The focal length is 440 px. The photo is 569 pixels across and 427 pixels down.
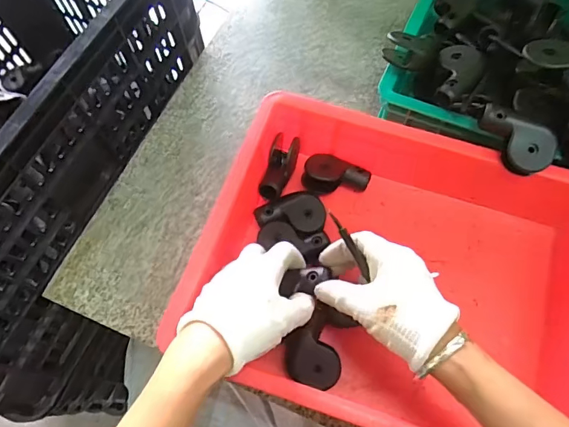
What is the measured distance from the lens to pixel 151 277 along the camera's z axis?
45.2cm

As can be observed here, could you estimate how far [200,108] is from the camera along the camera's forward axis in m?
0.536

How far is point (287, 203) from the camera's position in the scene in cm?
45.9

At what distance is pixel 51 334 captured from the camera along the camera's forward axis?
522 mm

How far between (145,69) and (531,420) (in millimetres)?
479

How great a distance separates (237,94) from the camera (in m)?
0.543

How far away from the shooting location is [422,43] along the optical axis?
42.9cm

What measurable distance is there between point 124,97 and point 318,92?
0.736 feet

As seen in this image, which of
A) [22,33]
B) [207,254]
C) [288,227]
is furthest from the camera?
[22,33]

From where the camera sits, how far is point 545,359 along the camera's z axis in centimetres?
40.2

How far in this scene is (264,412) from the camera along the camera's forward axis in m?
0.515

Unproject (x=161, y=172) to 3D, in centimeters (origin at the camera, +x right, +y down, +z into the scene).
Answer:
(-13.7, -4.6, 49.9)

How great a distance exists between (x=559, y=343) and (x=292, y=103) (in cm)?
32.9

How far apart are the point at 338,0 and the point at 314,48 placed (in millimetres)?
90

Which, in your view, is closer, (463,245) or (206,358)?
(206,358)

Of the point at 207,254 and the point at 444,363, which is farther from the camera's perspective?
the point at 207,254

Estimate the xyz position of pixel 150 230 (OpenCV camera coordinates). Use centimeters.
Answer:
(-14.2, 1.8, 47.3)

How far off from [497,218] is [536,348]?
0.133m

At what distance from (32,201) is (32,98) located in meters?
0.099

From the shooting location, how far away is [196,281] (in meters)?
0.369

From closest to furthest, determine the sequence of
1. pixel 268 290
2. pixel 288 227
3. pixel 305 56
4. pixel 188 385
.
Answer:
pixel 188 385 < pixel 268 290 < pixel 288 227 < pixel 305 56

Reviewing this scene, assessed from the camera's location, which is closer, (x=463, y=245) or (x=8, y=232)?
(x=8, y=232)

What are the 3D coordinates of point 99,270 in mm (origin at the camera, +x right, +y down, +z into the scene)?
(-189, 58, 459)
